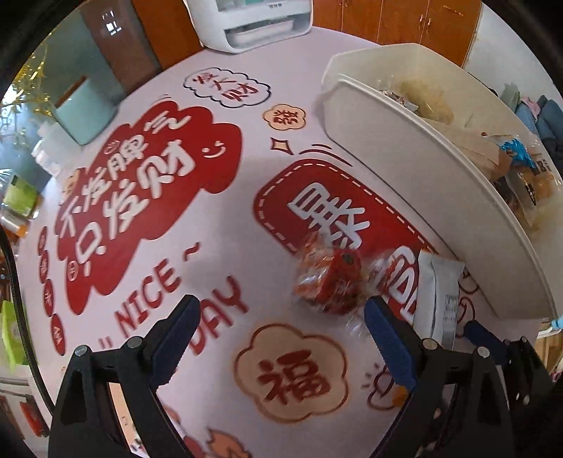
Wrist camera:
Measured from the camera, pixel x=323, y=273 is 5.2 inches away.
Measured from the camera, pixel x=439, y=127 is 5.9 inches away.
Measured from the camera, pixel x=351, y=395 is 5.0 inches away.
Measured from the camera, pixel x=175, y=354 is 3.1 inches away.
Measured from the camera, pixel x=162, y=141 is 9.3 inches away.
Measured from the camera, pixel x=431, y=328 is 4.7 inches away.
